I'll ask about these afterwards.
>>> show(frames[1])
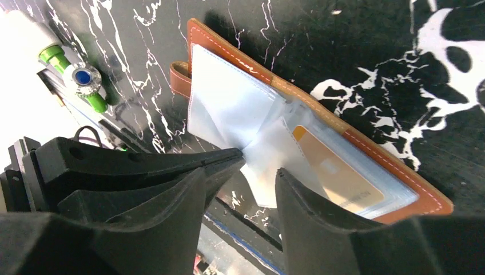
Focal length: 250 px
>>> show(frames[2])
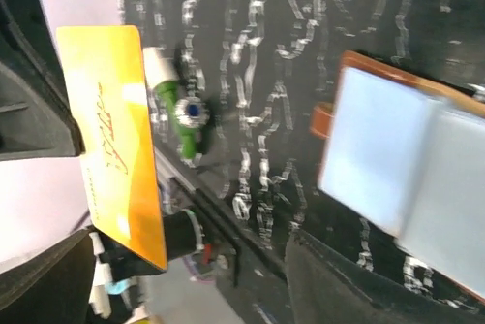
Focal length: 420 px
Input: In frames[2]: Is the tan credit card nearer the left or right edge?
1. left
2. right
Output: 1
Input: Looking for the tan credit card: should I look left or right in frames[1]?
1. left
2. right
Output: 2
